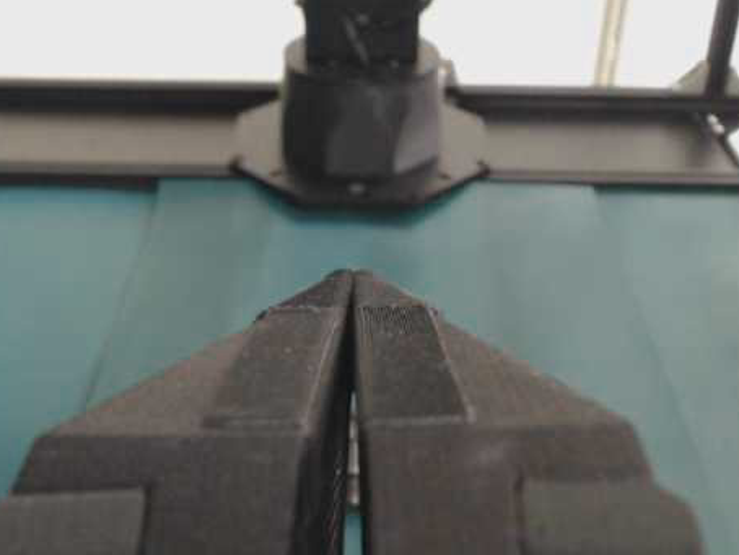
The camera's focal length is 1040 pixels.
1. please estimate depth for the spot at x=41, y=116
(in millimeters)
Maybe 741 millimeters.
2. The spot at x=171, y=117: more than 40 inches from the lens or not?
No
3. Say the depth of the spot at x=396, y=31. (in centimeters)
57.9 centimeters or so.
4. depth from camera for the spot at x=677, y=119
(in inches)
About 29.4 inches.
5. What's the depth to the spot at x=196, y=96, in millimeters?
755 millimeters or so.
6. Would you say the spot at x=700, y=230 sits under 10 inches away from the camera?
No
